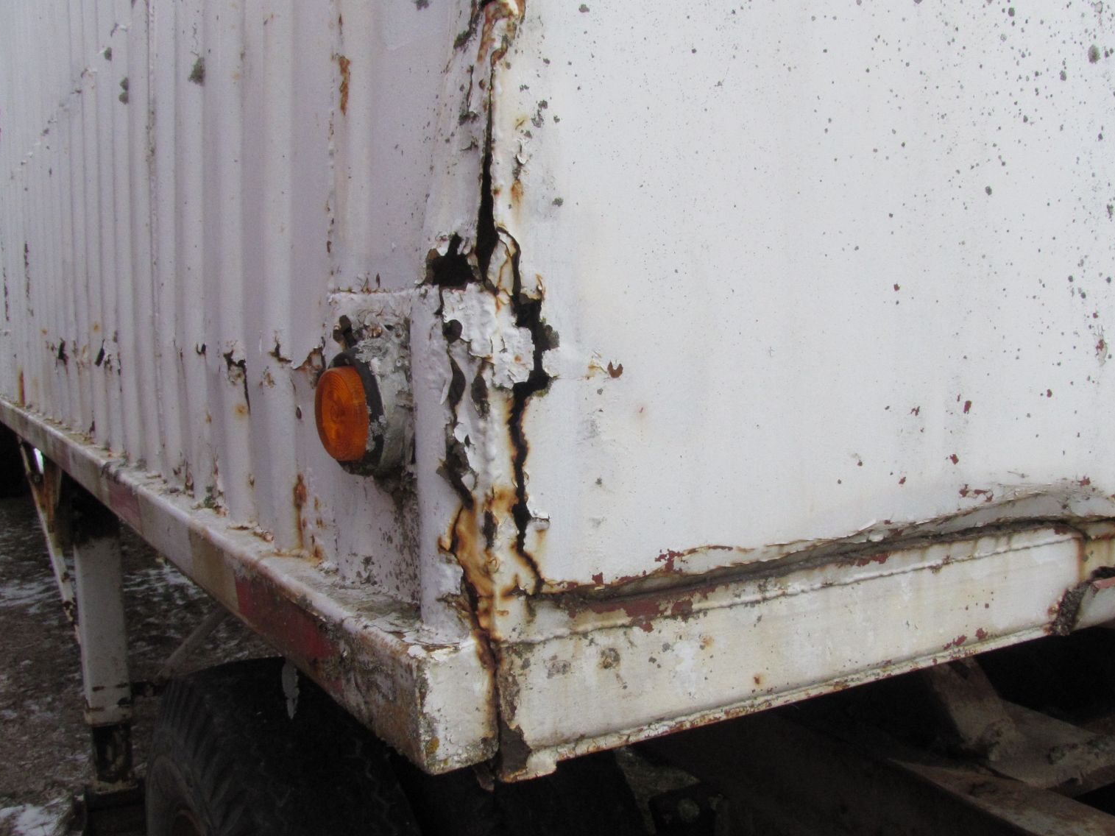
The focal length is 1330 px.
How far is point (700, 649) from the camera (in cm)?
138.5
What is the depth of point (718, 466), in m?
1.384
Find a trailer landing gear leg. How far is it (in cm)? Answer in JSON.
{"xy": [106, 720], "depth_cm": 285.7}
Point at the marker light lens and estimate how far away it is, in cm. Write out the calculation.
Pixel: (341, 414)
Edges: (336, 368), (347, 462)
Span in pixels = sqrt((347 - 336)^2 + (462 - 368)^2) = 95 px
Actual span: about 9.9 cm
Distance = focal length * actual span / span in pixels = 1330 * 9.9 / 95 = 138.6 cm
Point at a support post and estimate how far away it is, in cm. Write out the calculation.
Pixel: (101, 639)
Edges: (82, 489), (115, 786)
Span in pixels = sqrt((115 - 82)^2 + (786 - 489)^2) = 299 px
Actual span: about 64.4 cm
Distance = focal length * actual span / span in pixels = 1330 * 64.4 / 299 = 286.5 cm
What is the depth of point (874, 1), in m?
1.428
